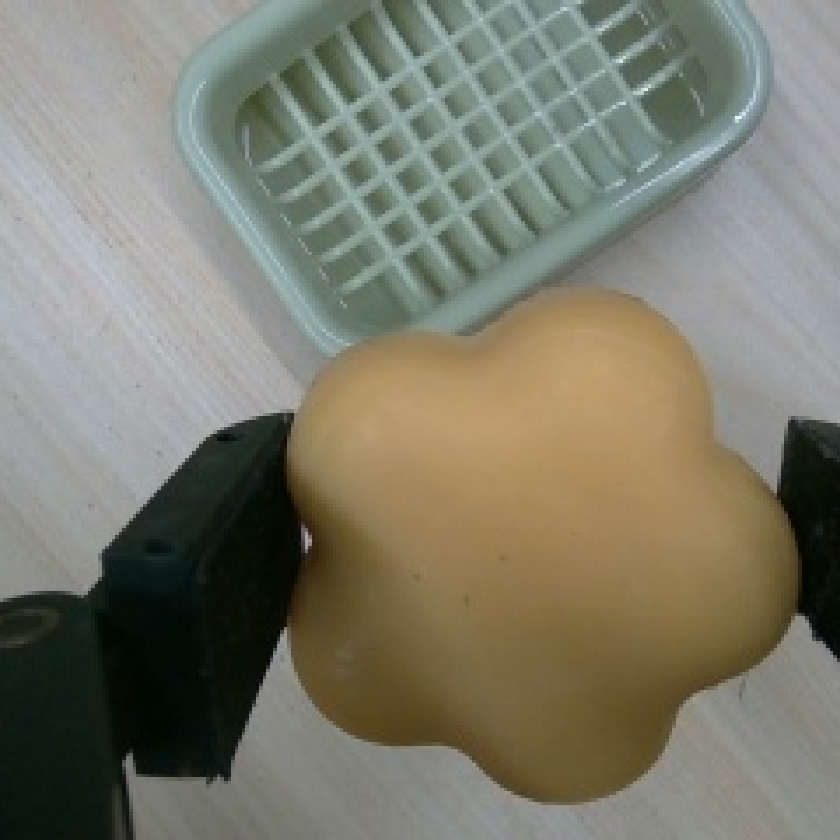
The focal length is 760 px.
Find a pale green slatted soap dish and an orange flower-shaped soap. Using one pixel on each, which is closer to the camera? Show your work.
Pale green slatted soap dish: at (432, 141), depth ≈ 18.4 cm
Orange flower-shaped soap: at (547, 582), depth ≈ 7.6 cm
Depths: 7.6 < 18.4
Closer to the camera: orange flower-shaped soap
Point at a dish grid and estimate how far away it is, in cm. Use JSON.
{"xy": [470, 113], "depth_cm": 18.4}
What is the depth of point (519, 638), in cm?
7.7
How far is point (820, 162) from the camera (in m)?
0.199
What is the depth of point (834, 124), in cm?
19.8
